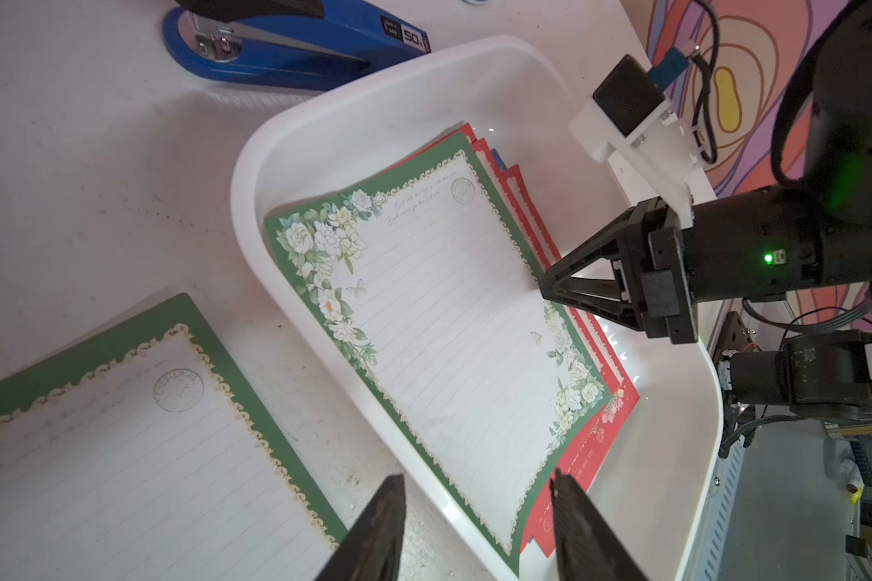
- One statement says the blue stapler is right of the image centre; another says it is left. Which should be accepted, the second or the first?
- the second
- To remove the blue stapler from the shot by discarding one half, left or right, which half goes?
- left
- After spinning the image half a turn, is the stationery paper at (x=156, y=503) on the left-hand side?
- no
